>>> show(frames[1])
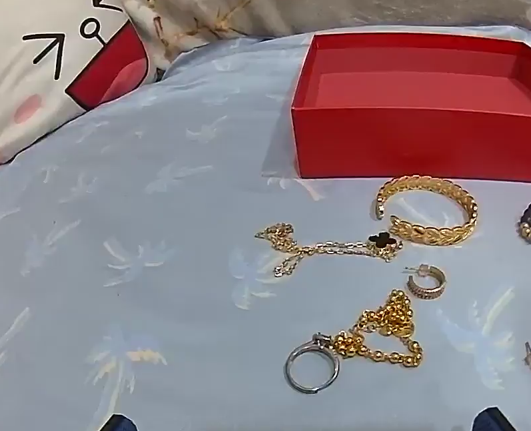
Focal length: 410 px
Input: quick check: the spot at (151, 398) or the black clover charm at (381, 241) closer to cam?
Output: The spot at (151, 398)
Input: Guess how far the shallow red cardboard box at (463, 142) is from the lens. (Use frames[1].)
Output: About 230 mm
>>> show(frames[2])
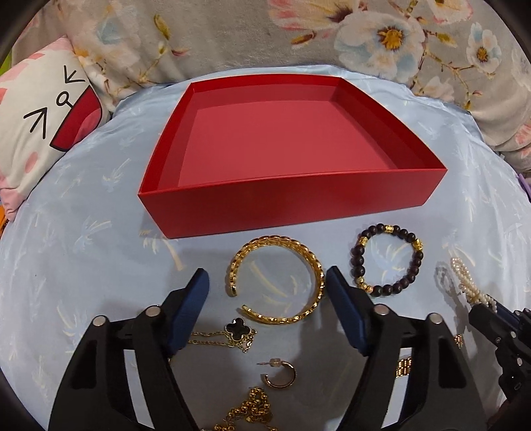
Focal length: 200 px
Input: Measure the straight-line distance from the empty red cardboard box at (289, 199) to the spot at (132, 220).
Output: About 135 mm
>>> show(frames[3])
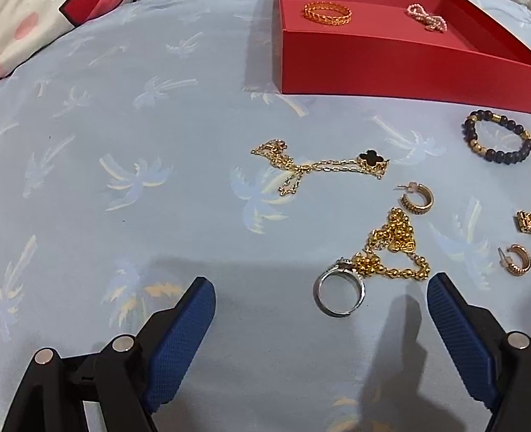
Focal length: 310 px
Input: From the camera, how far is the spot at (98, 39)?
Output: About 303 mm
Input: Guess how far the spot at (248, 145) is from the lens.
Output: About 179 mm
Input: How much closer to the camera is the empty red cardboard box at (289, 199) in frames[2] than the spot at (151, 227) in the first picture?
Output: 122 mm
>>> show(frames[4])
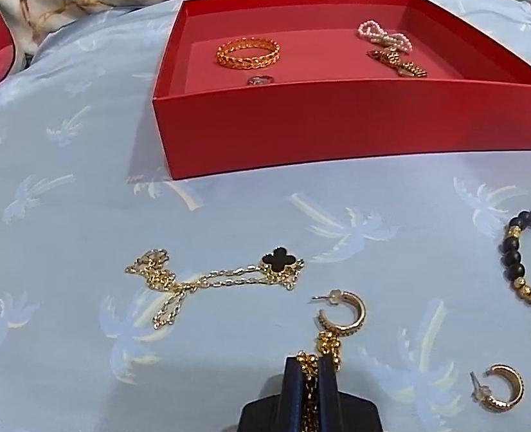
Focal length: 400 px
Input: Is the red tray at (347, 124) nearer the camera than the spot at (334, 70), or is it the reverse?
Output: The red tray at (347, 124)
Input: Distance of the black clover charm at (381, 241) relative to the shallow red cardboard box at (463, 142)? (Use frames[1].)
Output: About 91 mm
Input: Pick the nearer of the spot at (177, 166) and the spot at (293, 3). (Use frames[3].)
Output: The spot at (177, 166)
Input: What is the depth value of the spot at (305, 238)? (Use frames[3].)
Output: About 141 mm
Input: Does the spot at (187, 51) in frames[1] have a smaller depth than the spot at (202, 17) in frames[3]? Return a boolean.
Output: False
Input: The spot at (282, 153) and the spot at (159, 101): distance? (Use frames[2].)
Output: About 258 mm
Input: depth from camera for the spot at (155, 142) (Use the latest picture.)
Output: About 244 mm
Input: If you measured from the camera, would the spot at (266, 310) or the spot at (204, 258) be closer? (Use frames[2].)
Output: The spot at (266, 310)
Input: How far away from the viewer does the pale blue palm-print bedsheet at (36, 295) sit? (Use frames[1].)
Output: About 213 mm
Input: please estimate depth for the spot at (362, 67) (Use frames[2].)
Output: About 335 mm
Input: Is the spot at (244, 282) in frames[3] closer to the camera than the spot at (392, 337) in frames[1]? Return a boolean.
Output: True
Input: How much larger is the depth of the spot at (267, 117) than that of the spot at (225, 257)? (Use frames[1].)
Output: About 157 mm
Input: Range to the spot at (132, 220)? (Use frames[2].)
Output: About 151 mm
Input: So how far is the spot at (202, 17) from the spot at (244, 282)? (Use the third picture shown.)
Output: About 325 mm
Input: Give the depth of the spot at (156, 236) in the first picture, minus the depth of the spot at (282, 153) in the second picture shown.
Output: 33 mm
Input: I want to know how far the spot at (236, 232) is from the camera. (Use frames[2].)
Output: About 145 mm
